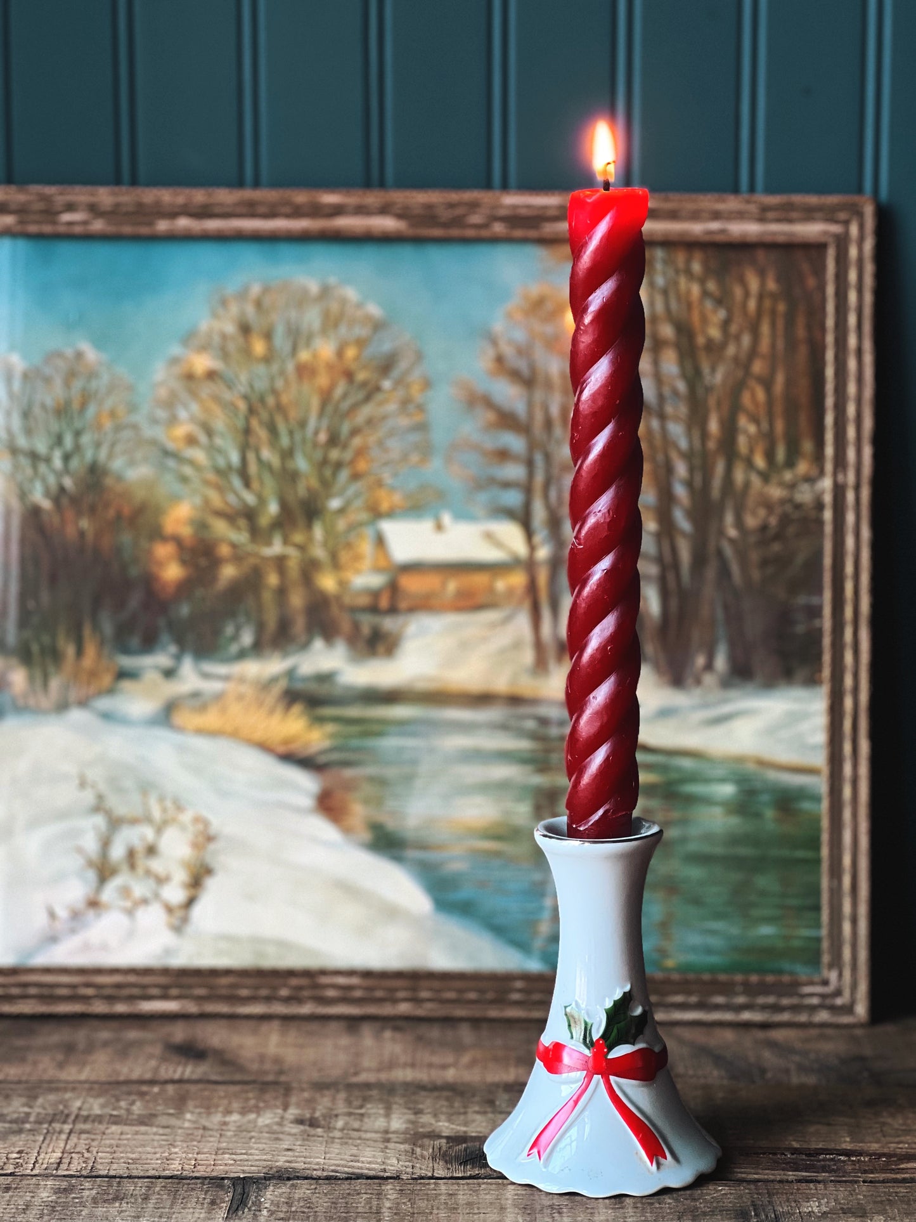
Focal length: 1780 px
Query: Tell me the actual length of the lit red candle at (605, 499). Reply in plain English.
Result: Measured end to end, the lit red candle at (605, 499) is approximately 8.2 inches.
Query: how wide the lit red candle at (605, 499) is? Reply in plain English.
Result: The lit red candle at (605, 499) has a width of 0.7 inches.
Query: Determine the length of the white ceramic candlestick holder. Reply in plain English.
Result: A ruler laid along the white ceramic candlestick holder would read about 4.1 inches.
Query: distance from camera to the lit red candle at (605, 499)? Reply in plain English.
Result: The lit red candle at (605, 499) sits 20.7 inches from the camera.
